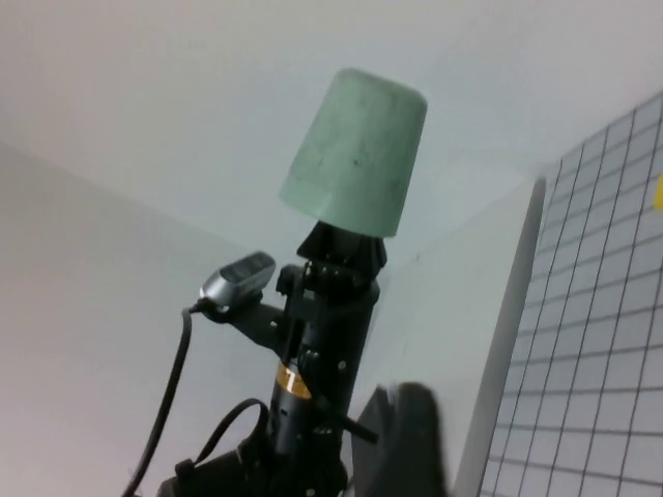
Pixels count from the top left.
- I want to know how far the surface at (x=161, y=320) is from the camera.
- Its depth is about 132.1 cm.
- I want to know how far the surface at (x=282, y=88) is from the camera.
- Its depth is about 88.6 cm.
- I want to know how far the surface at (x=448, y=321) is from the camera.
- Its depth is about 90.7 cm.
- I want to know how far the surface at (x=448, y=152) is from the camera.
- Its depth is about 87.0 cm.
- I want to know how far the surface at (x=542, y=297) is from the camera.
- Its depth is about 69.5 cm.
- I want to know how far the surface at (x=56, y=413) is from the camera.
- Its depth is about 119.6 cm.
